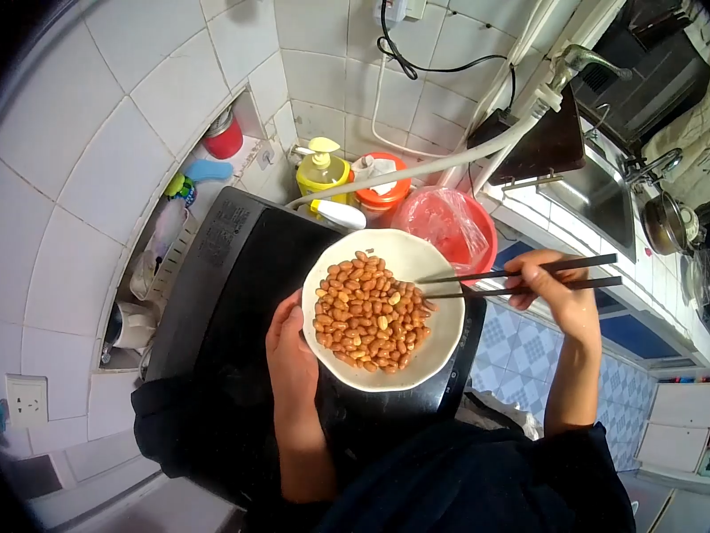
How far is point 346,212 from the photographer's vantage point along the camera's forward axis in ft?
1.520

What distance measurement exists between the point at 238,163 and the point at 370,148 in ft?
1.055

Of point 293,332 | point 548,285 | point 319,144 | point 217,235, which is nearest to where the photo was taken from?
point 548,285

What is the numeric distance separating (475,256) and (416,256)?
10.14 inches

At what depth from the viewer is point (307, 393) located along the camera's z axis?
284mm

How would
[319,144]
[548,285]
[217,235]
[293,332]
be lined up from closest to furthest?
[548,285] < [293,332] < [217,235] < [319,144]

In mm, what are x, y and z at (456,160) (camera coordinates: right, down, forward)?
(140, -150, 345)

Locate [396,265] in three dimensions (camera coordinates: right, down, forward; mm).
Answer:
(56, -1, 362)

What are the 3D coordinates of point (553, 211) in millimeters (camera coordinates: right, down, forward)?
(528, -154, 581)

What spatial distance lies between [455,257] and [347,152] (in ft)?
1.309

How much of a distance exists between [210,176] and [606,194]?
1.299 meters

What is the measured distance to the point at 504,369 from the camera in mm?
1171

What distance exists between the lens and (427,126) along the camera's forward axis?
0.502 meters

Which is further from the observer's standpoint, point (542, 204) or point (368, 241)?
point (542, 204)

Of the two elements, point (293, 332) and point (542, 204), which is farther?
point (542, 204)

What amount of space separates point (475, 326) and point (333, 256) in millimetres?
265

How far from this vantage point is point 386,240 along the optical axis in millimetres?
339

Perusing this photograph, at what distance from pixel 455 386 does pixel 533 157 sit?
1.596ft

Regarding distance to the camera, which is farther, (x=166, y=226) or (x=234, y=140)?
(x=234, y=140)

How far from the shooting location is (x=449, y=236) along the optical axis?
0.620 metres

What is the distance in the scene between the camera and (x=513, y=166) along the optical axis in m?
0.511

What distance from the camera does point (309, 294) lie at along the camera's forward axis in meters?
0.317

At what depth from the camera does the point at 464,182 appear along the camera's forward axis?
587mm
